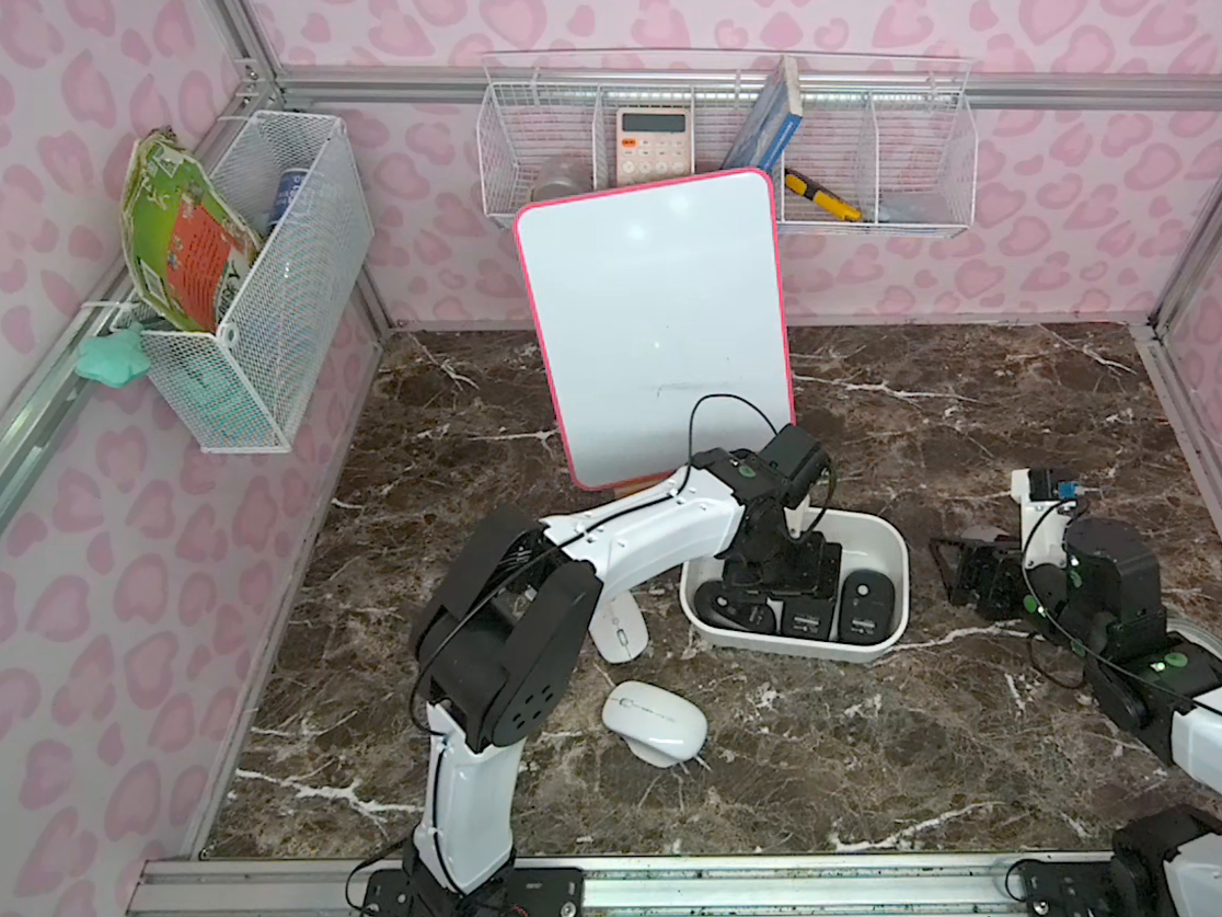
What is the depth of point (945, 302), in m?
1.258
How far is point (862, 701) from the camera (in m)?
0.876
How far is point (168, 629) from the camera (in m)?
0.821
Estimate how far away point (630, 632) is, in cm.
90.7
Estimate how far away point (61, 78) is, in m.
0.694
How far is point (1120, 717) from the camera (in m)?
0.616
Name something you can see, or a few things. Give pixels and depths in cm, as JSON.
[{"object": "white mesh side basket", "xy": [250, 386], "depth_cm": 74.7}, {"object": "green red snack bag", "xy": [186, 243], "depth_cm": 75.6}, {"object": "yellow utility knife", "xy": [827, 201], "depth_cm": 100.1}, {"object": "blue book", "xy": [770, 126], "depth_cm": 89.2}]
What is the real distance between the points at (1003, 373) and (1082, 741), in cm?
50.6
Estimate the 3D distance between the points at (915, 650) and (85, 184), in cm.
92.6
